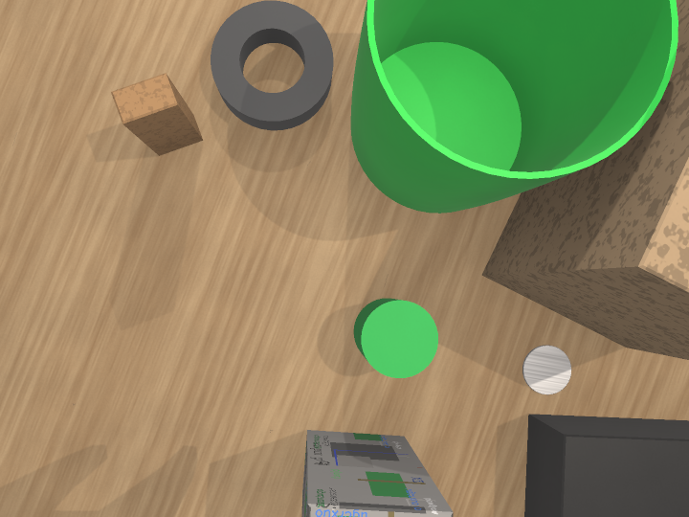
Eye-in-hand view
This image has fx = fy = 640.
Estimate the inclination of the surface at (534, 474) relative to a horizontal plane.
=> approx. 90°
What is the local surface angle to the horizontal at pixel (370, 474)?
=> approx. 90°
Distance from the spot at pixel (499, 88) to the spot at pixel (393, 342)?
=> approx. 15 cm
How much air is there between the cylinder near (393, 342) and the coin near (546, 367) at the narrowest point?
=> approx. 6 cm
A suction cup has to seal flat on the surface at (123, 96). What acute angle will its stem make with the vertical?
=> approx. 0°
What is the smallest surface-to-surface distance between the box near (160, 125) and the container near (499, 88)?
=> approx. 7 cm
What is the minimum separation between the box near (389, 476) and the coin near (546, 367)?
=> approx. 7 cm
